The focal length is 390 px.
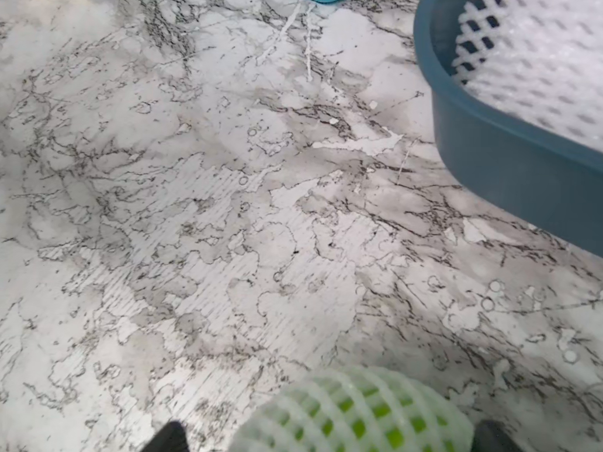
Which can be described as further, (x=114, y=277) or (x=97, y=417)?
(x=114, y=277)

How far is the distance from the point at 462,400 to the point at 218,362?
4.15 inches

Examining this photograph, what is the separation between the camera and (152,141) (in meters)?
0.258

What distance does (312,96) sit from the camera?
0.240m

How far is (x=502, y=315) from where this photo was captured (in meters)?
0.157

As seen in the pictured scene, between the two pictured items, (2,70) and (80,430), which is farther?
(2,70)

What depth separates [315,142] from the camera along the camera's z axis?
223 millimetres

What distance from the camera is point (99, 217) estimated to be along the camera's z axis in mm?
240

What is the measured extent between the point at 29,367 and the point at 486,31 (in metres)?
0.256

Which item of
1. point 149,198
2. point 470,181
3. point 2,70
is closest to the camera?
point 470,181

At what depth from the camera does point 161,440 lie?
8.8 cm

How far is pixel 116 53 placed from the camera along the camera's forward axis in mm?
311

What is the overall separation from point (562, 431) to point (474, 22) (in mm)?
156

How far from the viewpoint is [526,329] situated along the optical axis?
0.499ft

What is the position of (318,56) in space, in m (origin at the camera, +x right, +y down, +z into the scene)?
(0.012, -0.102, 0.254)

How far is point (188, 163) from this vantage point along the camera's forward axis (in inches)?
9.49

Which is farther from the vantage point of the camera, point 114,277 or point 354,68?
point 354,68

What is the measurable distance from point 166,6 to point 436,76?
0.268m

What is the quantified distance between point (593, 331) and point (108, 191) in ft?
0.848

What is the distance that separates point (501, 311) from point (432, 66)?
0.097 metres

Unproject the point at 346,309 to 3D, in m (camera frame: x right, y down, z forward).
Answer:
(0.021, 0.035, 0.176)

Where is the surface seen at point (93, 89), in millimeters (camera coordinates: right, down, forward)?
(-149, -92, 298)

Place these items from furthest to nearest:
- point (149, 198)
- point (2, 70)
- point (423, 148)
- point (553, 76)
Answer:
1. point (2, 70)
2. point (149, 198)
3. point (423, 148)
4. point (553, 76)
